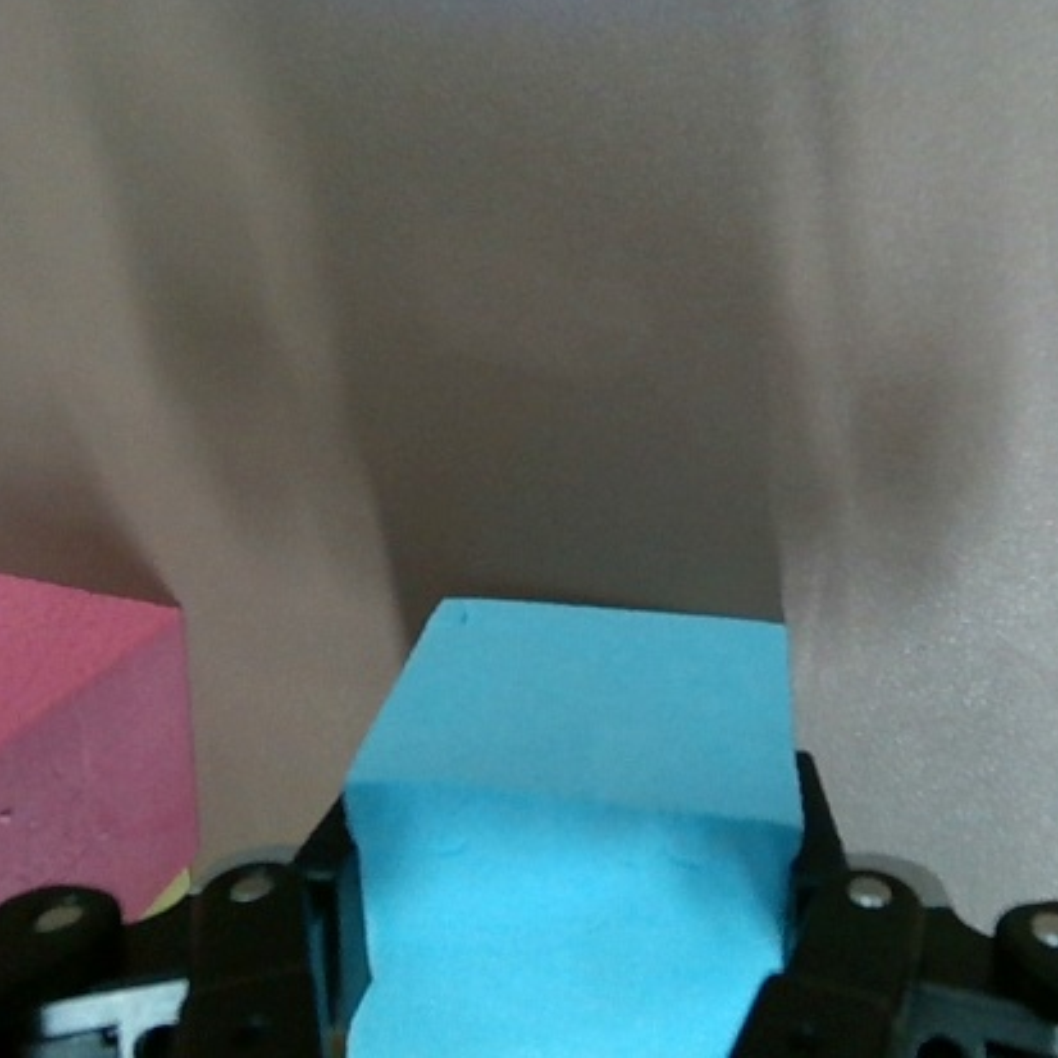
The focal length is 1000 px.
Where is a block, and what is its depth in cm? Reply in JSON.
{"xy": [575, 787], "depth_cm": 12.3}
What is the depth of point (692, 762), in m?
0.13
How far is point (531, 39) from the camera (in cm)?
15.2
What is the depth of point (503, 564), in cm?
18.0
